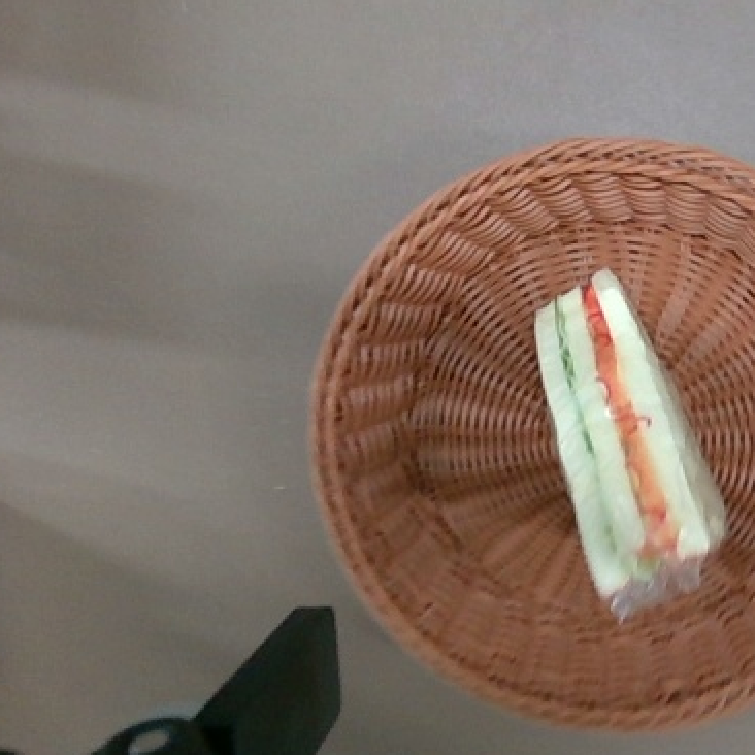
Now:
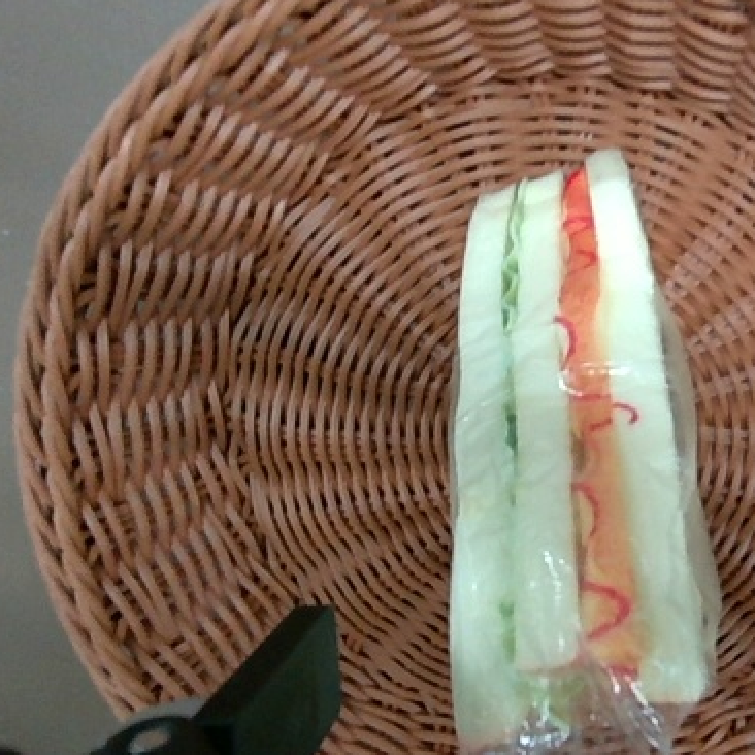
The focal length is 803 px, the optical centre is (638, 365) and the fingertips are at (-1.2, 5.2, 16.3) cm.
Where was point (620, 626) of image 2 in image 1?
[662, 525]
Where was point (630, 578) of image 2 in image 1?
[662, 502]
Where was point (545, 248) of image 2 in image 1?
[581, 337]
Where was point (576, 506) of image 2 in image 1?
[629, 474]
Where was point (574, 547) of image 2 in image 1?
[633, 494]
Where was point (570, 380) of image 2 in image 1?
[612, 411]
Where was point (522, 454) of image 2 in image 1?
[597, 455]
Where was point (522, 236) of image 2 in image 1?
[567, 332]
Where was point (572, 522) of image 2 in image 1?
[629, 483]
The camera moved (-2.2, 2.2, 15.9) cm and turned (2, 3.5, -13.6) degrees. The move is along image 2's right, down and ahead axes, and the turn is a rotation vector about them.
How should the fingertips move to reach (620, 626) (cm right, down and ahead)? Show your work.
Match in image 1: (662, 525)
Lens distortion: small
Corrected for the turn = (662, 525) rotated by (-2, -3.5, 13.6) degrees = (571, 550)
Parallax in y = 550 - 626 = -76 px
Pixels from centre = 550 - 365 = 185 px
Depth = (focal length · move down - pixels from centre · move ahead) / parallax = (803 · 2.2 - 185 · 15.9) / (-76) = (1766.6 - 2941.5) / (-76) = -1174.9 / (-76) = 15.5 cm
Right of the camera = (x - centre x) · depth / focal length = (620 - 638) · 15.5 / 803 = -0.3 cm
Down from the camera = (y - centre y) · depth / focal length = (626 - 365) · 15.5 / 803 = 5.0 cm
From the fingertips = (right, down, depth) - fingertips = (-0.3, 5.0, 15.5) - (-1.2, 5.2, 16.3) = (0.9, -0.2, -0.8) cm
If I closed now, would that point be between the fingertips? yes
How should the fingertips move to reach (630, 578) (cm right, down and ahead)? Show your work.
Match in image 1: (662, 502)
Lens distortion: small
Corrected for the turn = (662, 502) rotated by (-2, -3.5, 13.6) degrees = (577, 527)
Parallax in x = 577 - 630 = -53 px
Pixels from centre = 577 - 638 = -61 px
Depth = (focal length · move right - pixels from centre · move ahead) / parallax = (803 · (-2.2) - (-61) · 15.9) / (-53) = (-1766.6 - (-969.9)) / (-53) = -796.7 / (-53) = 15.0 cm
Right of the camera = (x - centre x) · depth / focal length = (630 - 638) · 15.0 / 803 = -0.1 cm
Down from the camera = (y - centre y) · depth / focal length = (578 - 365) · 15.0 / 803 = 4.0 cm
From the fingertips = (right, down, depth) - fingertips = (-0.1, 4.0, 15.0) - (-1.2, 5.2, 16.3) = (1.1, -1.2, -1.3) cm
If I closed now, would that point be between the fingertips? maybe
